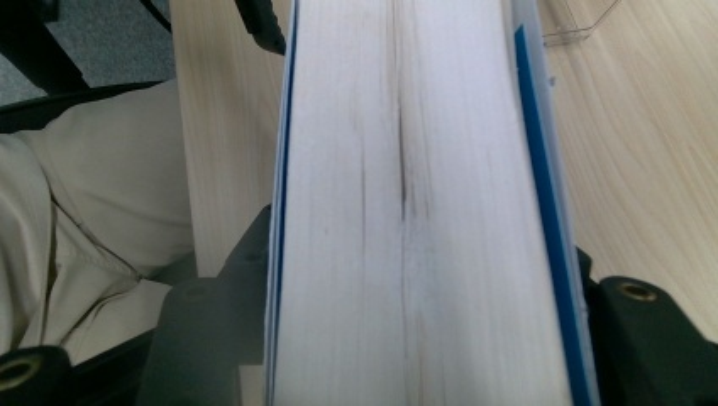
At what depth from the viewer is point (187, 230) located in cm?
37.3

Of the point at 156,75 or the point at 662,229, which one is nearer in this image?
the point at 662,229

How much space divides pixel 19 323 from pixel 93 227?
0.094 m

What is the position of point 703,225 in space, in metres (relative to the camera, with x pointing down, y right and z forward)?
(0.019, 0.277, 0.294)

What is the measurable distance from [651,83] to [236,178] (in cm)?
37.9

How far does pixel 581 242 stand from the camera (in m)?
0.290

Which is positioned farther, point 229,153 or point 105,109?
point 105,109

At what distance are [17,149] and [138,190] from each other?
116 mm

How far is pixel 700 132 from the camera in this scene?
317 millimetres

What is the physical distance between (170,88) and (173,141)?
0.058m

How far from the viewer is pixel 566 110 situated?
0.324 m

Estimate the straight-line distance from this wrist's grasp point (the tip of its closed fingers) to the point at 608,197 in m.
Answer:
0.273

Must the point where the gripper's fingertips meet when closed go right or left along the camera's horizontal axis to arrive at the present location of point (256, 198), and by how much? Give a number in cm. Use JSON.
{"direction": "left", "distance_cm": 9.2}

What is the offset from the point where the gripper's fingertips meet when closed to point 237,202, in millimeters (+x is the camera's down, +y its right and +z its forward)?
(-7, -107, 188)

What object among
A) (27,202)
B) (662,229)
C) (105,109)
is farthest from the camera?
(105,109)

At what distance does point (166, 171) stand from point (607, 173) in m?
0.400

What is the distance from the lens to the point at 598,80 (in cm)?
33.3

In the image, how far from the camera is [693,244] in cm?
29.0

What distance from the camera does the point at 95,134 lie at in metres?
0.358

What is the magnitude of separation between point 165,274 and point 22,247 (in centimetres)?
12.3

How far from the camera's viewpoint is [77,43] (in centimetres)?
107.7

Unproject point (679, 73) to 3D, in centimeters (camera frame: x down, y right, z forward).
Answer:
(-11.8, 29.4, 33.4)

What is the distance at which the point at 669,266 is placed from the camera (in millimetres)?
285

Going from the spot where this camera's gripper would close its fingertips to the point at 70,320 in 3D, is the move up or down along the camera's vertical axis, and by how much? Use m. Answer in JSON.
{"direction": "down", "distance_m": 0.098}

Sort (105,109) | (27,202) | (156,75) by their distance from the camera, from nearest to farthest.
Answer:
(27,202) → (105,109) → (156,75)

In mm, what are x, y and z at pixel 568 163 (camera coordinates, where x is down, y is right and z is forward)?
(-33, 177, 309)

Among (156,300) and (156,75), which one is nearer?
(156,300)
